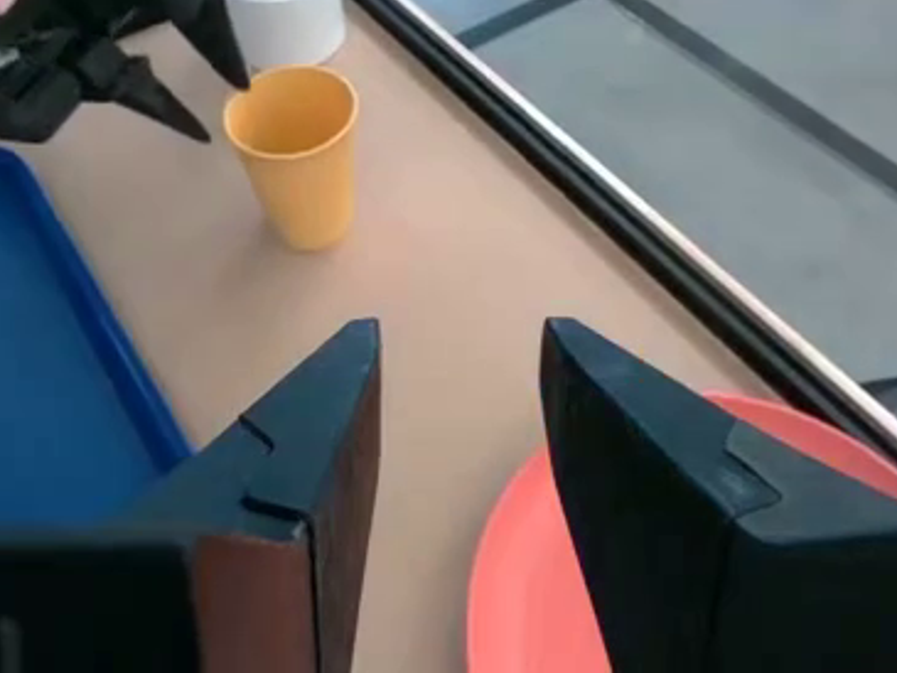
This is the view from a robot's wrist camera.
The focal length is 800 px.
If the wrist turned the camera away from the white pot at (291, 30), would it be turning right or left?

Right

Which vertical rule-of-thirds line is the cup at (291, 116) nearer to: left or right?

Left

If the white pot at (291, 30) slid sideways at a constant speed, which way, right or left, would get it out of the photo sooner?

Left

